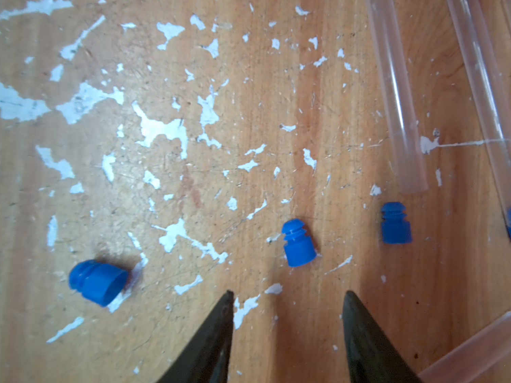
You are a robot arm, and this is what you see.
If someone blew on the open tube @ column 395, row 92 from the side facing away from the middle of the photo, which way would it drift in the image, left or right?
left
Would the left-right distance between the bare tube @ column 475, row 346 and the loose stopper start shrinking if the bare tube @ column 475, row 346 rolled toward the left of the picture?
yes
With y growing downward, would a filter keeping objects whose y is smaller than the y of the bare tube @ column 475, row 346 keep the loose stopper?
yes
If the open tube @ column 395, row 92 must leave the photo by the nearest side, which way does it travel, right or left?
right
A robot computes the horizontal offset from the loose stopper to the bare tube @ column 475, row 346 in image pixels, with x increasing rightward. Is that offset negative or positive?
positive
